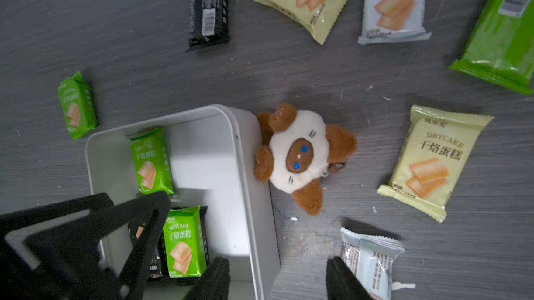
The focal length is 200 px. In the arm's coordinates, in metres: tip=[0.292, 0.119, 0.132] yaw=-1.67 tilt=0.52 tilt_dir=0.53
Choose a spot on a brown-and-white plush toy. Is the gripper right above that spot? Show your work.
Brown-and-white plush toy: at (296, 155)
Spot straight below the gripper: (317, 206)
Error right in the image ≈ -0.018 m
Error up in the image ≈ 0.041 m
Image right, in the arm's axes = (cos(yaw), sin(yaw)) = (cos(-1.67), sin(-1.67)) = (-0.099, -0.995)
Image up, in the arm's axes = (-sin(yaw), cos(yaw)) = (0.995, -0.099)
Move = error right × image right + error up × image up = -0.018 × (-0.099, -0.995) + 0.041 × (0.995, -0.099) = (0.043, 0.014) m
New position = tip + move = (0.292, 0.119) + (0.043, 0.014) = (0.335, 0.133) m
Length of the move = √(0.043² + 0.014²) = 0.045 m
Lined up (within 0.02 m)? 0.045 ≥ 0.02, so no
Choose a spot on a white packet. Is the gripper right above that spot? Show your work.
White packet: at (369, 266)
Spot straight below the gripper: (317, 206)
Error right in the image ≈ 0.045 m
Error up in the image ≈ -0.053 m
Image right, in the arm's axes = (cos(yaw), sin(yaw)) = (cos(-1.67), sin(-1.67)) = (-0.099, -0.995)
Image up, in the arm's axes = (-sin(yaw), cos(yaw)) = (0.995, -0.099)
Move = error right × image right + error up × image up = 0.045 × (-0.099, -0.995) + (-0.053) × (0.995, -0.099) = (-0.057, -0.040) m
New position = tip + move = (0.292, 0.119) + (-0.057, -0.040) = (0.235, 0.079) m
Length of the move = √((-0.057)² + (-0.040)²) = 0.070 m
Lined up (within 0.02 m)? 0.070 ≥ 0.02, so no
